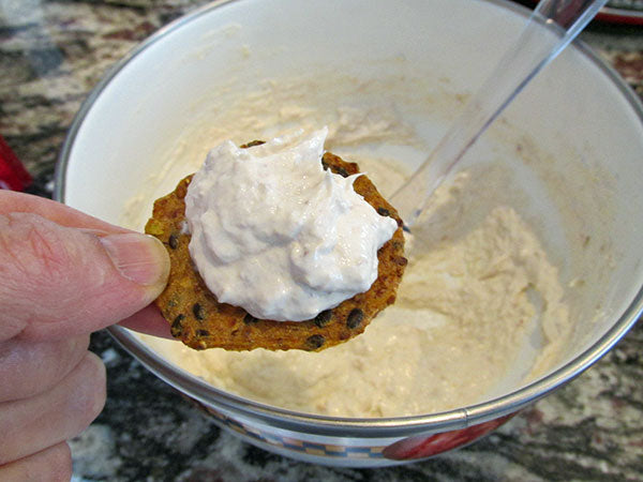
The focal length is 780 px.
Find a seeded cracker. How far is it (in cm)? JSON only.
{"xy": [239, 324], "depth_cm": 15.1}
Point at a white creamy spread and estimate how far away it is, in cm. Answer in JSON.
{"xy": [282, 229], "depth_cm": 14.6}
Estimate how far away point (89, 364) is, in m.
0.171
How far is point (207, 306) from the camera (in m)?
0.153
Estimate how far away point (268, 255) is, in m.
0.148
